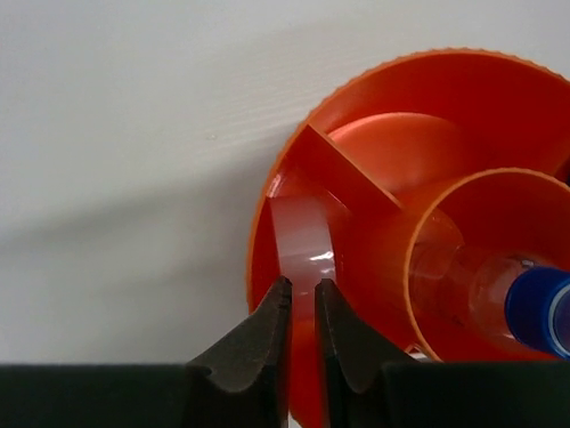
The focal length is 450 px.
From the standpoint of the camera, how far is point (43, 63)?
9.16 inches

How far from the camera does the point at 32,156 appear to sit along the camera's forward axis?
0.755ft

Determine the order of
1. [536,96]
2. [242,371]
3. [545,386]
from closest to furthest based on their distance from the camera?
[545,386] → [242,371] → [536,96]

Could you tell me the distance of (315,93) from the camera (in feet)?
0.784

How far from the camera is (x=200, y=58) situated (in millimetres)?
237

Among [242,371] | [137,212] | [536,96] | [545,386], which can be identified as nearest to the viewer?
[545,386]

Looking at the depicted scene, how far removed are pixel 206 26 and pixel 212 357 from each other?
0.658 ft

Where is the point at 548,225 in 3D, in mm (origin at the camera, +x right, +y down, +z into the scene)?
(84, 4, 137)

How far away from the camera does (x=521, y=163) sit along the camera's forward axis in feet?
0.620

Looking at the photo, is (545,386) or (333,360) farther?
(333,360)

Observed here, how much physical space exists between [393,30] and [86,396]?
25.0cm

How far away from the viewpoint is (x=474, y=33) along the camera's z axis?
24.5 centimetres

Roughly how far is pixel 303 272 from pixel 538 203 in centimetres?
7.7

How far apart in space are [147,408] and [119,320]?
0.204 meters

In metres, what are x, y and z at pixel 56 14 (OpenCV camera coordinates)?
(-0.117, -0.102, 0.234)

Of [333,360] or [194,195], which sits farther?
[194,195]

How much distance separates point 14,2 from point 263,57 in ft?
0.422

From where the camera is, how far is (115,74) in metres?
0.234

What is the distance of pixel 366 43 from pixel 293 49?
0.131ft

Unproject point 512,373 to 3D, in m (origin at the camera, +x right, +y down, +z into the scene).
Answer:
(0.017, 0.012, 0.033)

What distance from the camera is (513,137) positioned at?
184 millimetres

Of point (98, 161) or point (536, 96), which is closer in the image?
point (536, 96)

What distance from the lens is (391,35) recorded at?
0.243 m
